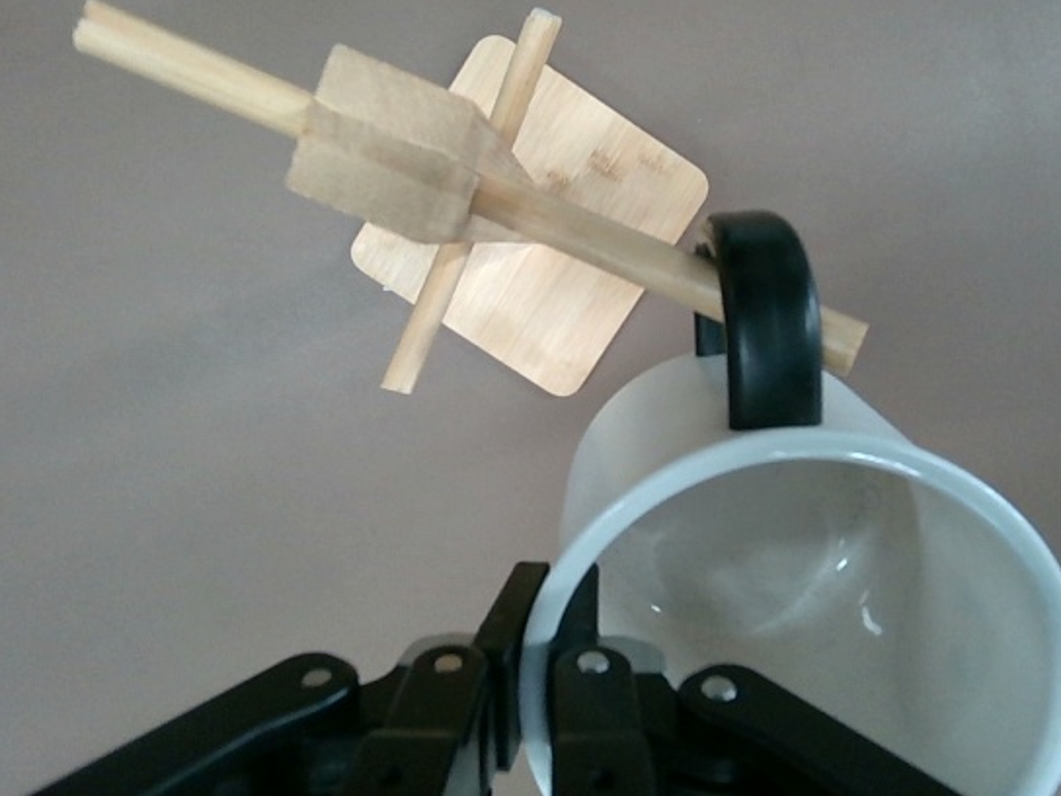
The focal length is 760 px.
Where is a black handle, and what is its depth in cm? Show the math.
Location: (771, 318)
Edge pixels: (749, 213), (763, 428)
Size in pixels = √((763 - 749)² + (428 - 213)²) = 215 px
Physical size ≈ 3.8 cm
Depth = focal length × physical size / size in pixels = 760 × 3.8 / 215 = 13.4 cm
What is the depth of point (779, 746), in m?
0.097
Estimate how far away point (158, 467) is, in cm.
47.3
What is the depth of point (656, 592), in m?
0.220
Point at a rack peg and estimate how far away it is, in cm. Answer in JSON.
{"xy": [589, 240], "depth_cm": 16.8}
